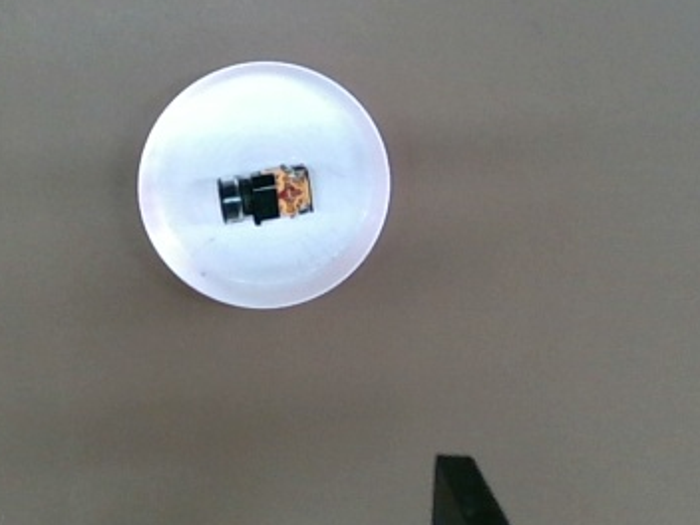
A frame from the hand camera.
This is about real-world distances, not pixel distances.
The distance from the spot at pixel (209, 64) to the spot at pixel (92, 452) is 324 mm.
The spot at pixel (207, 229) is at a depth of 572 mm.
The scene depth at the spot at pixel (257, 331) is 609 mm.
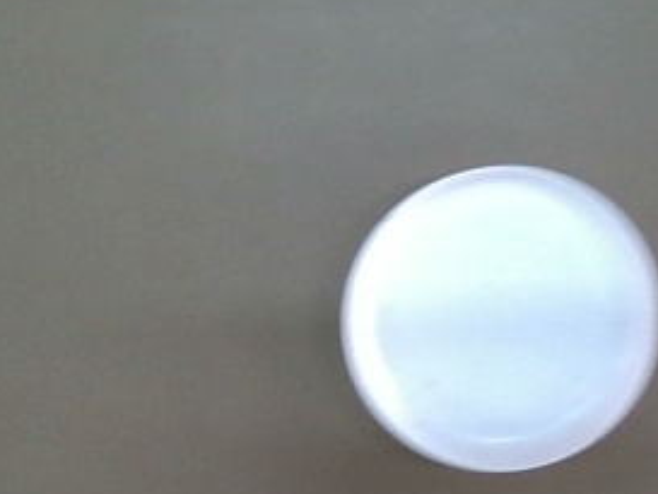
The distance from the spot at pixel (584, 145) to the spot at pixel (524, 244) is 68 mm.
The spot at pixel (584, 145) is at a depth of 552 mm.
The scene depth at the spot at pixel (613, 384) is 551 mm.
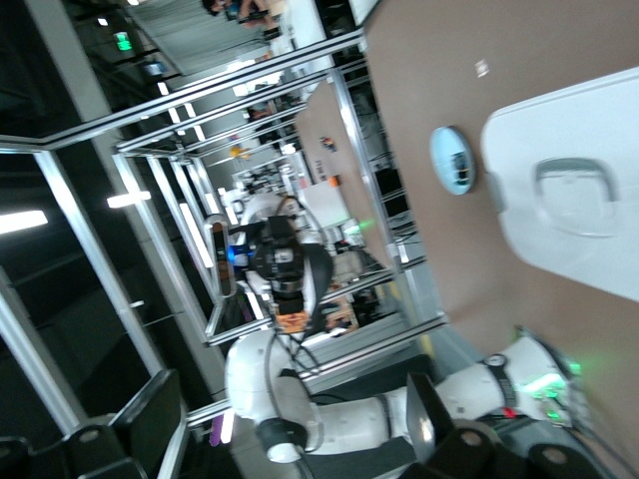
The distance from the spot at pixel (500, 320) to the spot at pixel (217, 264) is 902 mm.
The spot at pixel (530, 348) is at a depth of 947 mm.
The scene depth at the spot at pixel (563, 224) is 488 mm.
